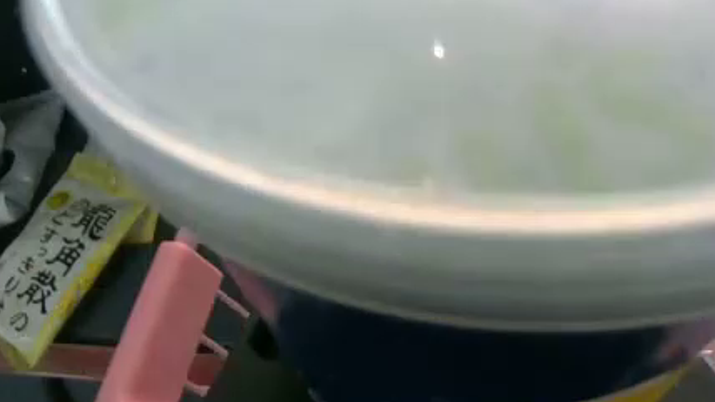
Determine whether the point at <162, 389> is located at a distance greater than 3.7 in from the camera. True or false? true
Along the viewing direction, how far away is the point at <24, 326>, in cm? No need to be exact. approximately 48 cm
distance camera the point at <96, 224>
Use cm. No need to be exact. approximately 52 cm
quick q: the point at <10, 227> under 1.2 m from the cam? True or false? true
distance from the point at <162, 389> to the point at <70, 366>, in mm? approximately 366 mm
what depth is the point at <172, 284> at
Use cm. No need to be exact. approximately 20 cm
